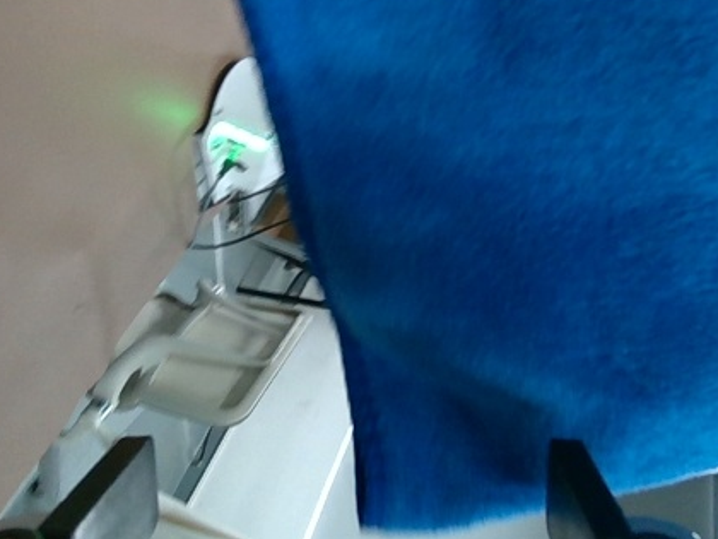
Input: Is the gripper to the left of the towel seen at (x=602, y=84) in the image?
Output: yes
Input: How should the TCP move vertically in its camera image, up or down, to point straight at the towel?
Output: Camera frame says up.
